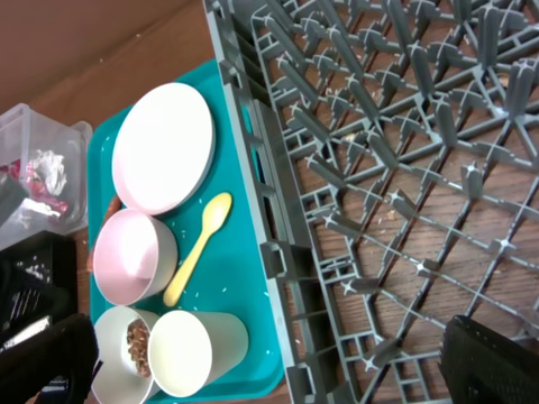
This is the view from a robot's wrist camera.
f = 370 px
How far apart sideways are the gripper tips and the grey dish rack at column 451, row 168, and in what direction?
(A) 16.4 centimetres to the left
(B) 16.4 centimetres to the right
(B)
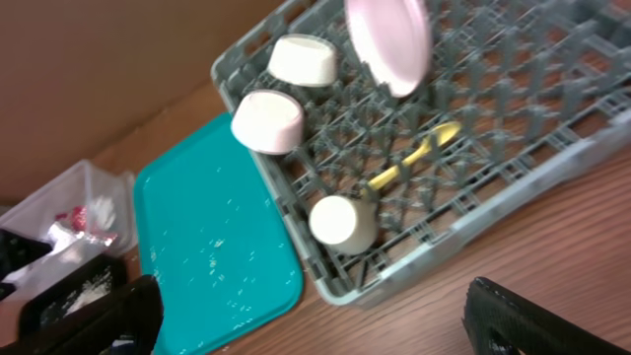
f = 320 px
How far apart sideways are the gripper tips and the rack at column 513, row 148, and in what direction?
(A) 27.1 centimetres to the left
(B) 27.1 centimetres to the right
(B)
